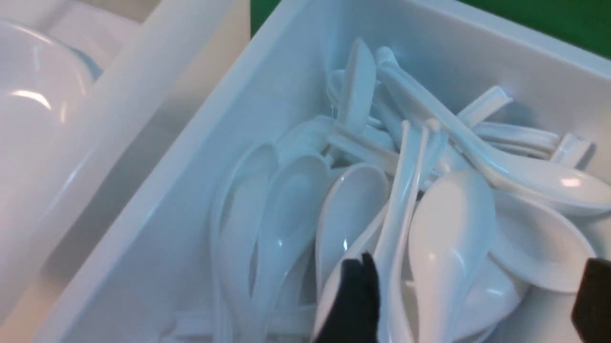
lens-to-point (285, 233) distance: 241mm.
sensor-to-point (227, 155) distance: 229mm.
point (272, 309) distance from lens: 238mm.
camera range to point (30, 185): 163mm.
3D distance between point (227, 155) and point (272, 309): 88mm.
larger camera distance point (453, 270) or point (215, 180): Point (215, 180).
